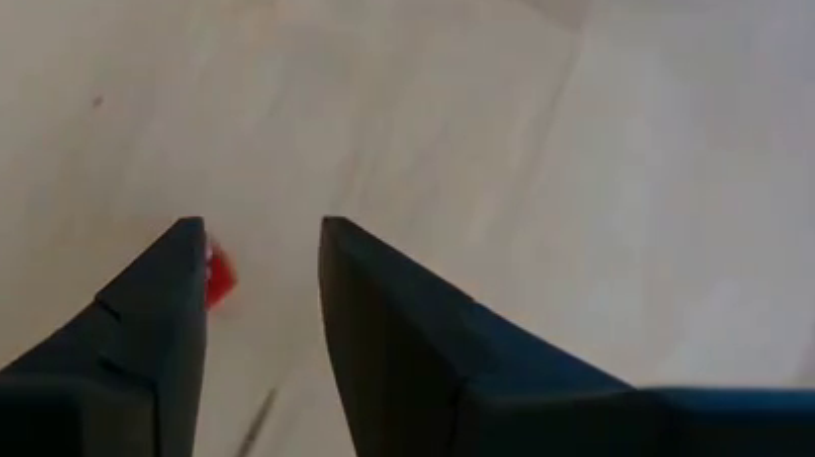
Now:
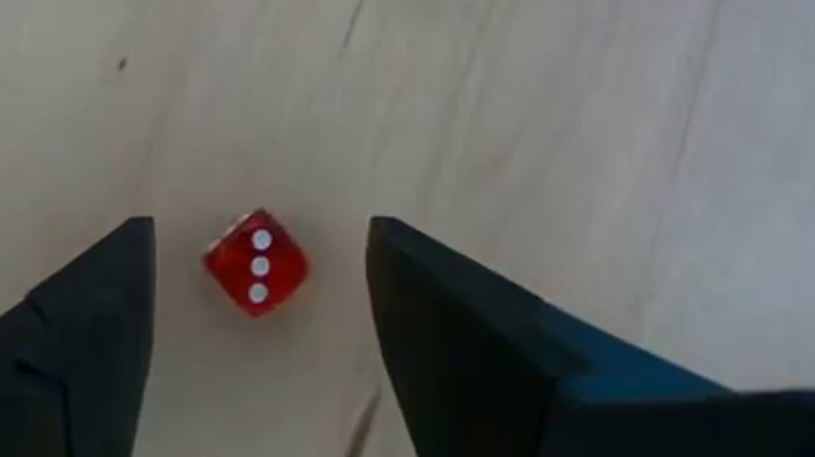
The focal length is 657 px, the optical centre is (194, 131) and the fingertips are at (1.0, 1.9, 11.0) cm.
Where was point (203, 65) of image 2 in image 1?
[163, 106]
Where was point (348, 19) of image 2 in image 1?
[279, 78]
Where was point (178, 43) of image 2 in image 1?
[144, 86]
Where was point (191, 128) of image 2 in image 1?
[149, 156]
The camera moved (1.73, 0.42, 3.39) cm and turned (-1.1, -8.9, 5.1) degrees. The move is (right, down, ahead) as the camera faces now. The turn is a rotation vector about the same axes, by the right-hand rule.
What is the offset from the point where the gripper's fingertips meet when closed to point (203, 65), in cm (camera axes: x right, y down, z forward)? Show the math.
In image 1: (163, 106)
Lens distortion: small
With the camera's turn undone = (163, 106) rotated by (1.1, 8.9, -5.1) degrees = (263, 92)
Disparity in x = 263 - 203 = 60 px
Pixels from centre = 263 - 194 = 69 px
Depth = (focal length * move right - pixels from centre * move ahead) / disparity = (657 * 1.73 - 69 * 3.39) / 60 = (1136.61 - 233.91) / 60 = 902.7 / 60 = 15.0 cm
Right of the camera = (x - centre x) * depth / focal length = (203 - 194) * 15.0 / 657 = 0.2 cm
Down from the camera = (y - centre y) * depth / focal length = (65 - 131) * 15.0 / 657 = -1.5 cm
Offset = (right, down, depth) - fingertips = (0.2, -1.5, 15.0) - (1.0, 1.9, 11.0) = (-0.8, -3.4, 4.0) cm
If I closed now, would that point be between the fingertips? no
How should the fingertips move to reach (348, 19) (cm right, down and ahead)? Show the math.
In image 1: (279, 78)
Lens distortion: small
With the camera's turn undone = (279, 78) rotated by (1.1, 8.9, -5.1) degrees = (380, 51)
Disparity in x = 380 - 348 = 32 px
Pixels from centre = 380 - 194 = 186 px
Depth = (focal length * move right - pixels from centre * move ahead) / disparity = (657 * 1.73 - 186 * 3.39) / 32 = (1136.61 - 630.54) / 32 = 506.07 / 32 = 15.8 cm
Right of the camera = (x - centre x) * depth / focal length = (348 - 194) * 15.8 / 657 = 3.7 cm
Down from the camera = (y - centre y) * depth / focal length = (19 - 131) * 15.8 / 657 = -2.7 cm
Offset = (right, down, depth) - fingertips = (3.7, -2.7, 15.8) - (1.0, 1.9, 11.0) = (2.7, -4.6, 4.8) cm
If I closed now, would that point be between the fingertips? no
